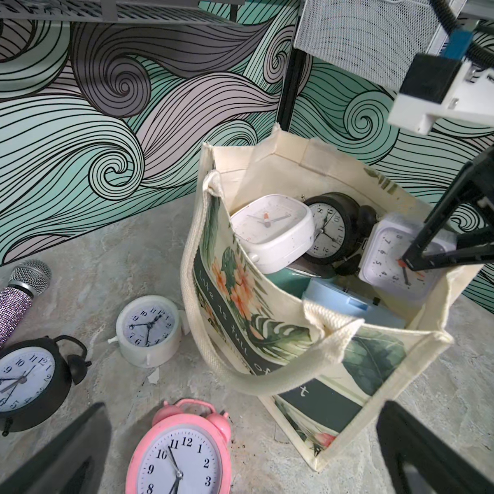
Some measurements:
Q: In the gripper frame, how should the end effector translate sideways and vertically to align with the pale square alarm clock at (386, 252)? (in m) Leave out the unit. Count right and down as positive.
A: 0.141, 0.036
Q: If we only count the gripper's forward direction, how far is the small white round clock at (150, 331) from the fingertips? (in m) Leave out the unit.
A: 0.236
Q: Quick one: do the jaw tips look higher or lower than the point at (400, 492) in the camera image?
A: higher
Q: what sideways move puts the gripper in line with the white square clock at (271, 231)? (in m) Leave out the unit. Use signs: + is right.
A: 0.032
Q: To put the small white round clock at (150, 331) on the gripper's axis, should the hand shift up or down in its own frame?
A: down
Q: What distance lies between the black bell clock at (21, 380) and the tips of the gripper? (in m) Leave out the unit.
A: 0.352
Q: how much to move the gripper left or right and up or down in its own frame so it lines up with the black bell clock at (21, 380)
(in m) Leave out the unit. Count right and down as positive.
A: -0.257, 0.180
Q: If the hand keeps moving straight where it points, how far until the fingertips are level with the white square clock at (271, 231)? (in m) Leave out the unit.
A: 0.234
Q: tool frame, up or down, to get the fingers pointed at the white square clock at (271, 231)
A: down
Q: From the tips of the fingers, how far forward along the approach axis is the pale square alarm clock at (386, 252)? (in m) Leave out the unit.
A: 0.182
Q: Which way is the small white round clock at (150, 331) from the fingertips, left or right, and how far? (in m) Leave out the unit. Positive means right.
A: -0.131
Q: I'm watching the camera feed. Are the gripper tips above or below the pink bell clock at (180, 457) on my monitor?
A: above
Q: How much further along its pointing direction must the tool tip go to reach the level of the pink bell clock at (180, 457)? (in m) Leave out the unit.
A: 0.114
